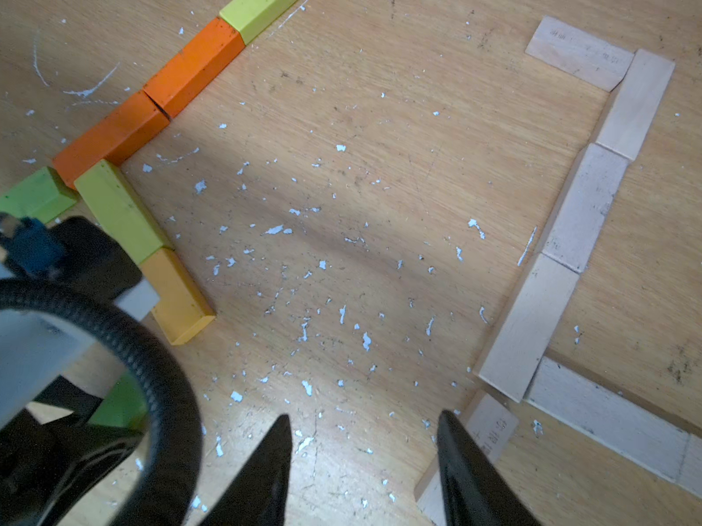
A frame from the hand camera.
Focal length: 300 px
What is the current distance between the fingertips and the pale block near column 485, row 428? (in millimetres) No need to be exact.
123 mm.
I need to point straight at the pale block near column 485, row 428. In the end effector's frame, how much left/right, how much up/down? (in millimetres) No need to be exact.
78 mm right, then 77 mm down.
